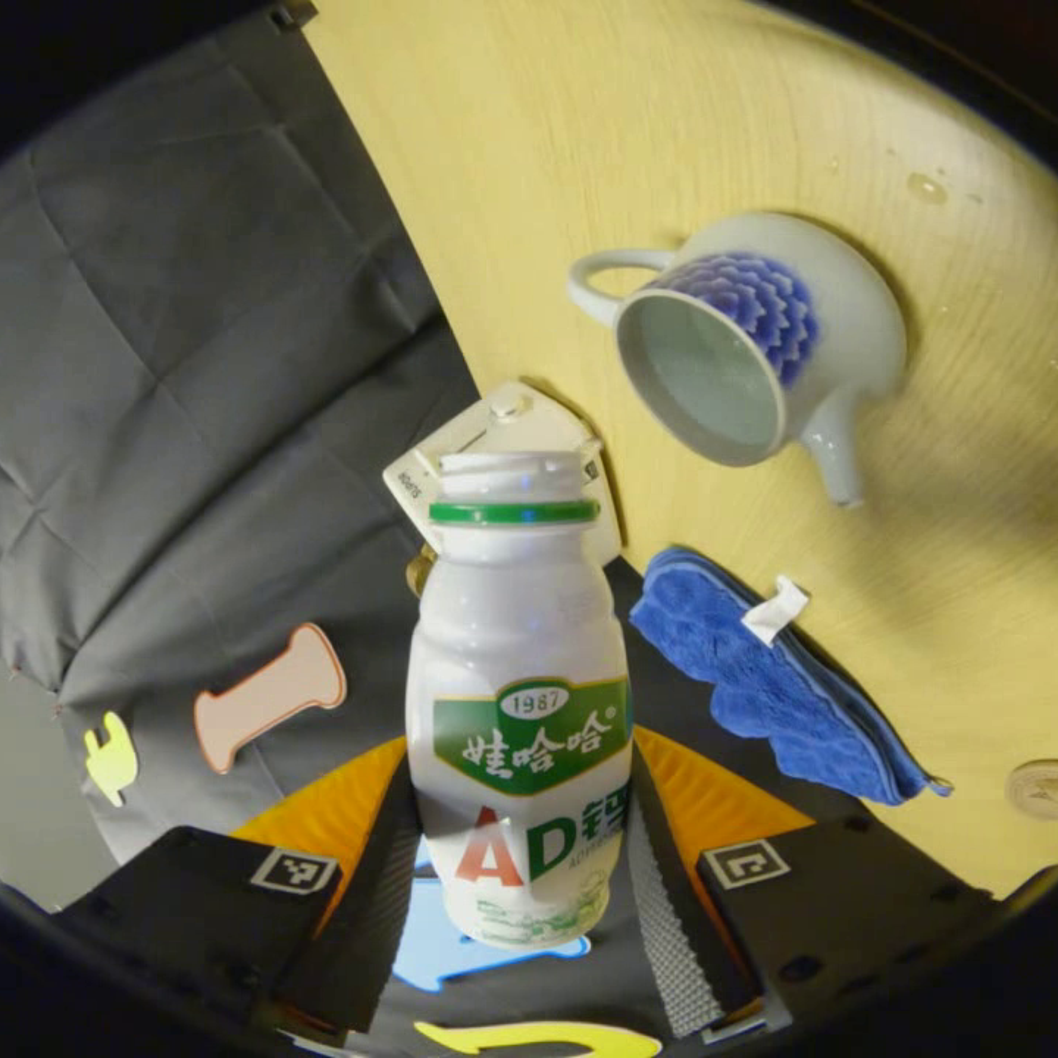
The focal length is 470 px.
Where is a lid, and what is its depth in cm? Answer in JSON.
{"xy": [506, 487], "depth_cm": 10.1}
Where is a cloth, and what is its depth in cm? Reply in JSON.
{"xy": [786, 700], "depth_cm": 31.6}
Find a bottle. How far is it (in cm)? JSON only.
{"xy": [519, 725], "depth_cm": 9.3}
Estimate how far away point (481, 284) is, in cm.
33.7
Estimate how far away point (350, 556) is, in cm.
69.2
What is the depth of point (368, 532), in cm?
70.3
